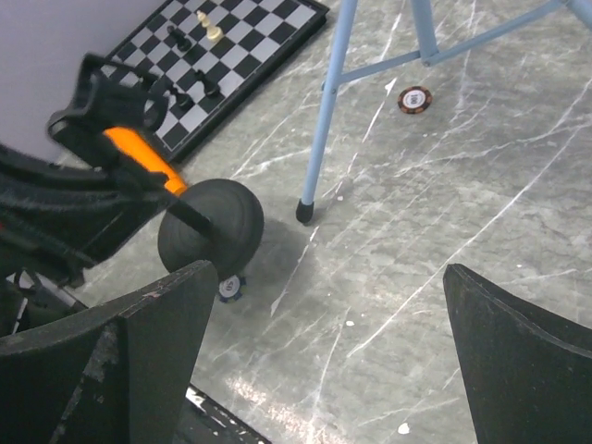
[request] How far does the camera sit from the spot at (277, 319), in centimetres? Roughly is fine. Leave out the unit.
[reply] 44
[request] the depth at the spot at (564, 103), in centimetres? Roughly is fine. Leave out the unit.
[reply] 39
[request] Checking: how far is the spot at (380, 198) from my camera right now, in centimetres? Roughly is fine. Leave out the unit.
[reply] 44
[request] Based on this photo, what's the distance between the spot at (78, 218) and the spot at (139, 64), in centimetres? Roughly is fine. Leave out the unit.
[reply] 48
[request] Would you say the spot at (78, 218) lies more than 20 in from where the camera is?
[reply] No
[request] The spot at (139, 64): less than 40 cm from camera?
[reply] No
